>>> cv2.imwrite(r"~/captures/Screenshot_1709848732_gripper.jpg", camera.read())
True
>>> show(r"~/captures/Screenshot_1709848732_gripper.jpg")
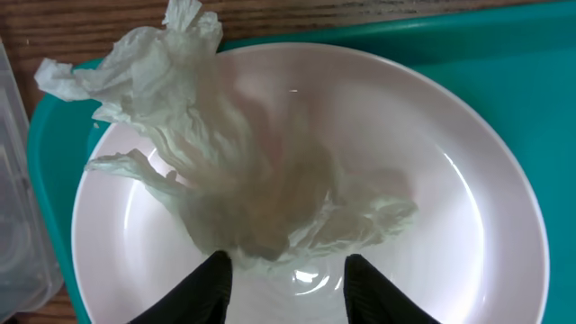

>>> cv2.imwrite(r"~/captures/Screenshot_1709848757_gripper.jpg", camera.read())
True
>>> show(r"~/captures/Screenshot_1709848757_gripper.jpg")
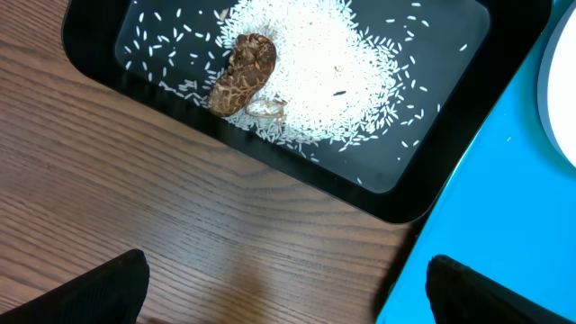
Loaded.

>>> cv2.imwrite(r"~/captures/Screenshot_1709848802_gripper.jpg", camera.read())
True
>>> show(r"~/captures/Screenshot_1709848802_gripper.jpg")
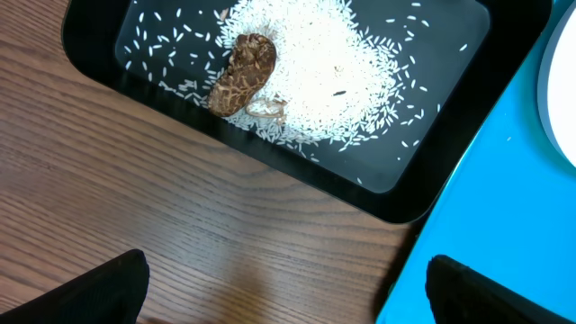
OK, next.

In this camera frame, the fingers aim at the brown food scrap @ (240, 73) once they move up.
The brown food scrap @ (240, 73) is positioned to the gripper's left.
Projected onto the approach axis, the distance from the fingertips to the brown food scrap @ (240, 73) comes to 135 mm.
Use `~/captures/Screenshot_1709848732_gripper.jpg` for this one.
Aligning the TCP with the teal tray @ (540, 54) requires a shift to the right.
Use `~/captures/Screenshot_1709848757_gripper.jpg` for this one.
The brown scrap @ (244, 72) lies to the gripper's left.
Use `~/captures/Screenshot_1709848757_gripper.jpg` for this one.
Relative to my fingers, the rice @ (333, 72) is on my right.
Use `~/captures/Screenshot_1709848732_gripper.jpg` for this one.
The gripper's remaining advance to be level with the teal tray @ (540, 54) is 42 mm.
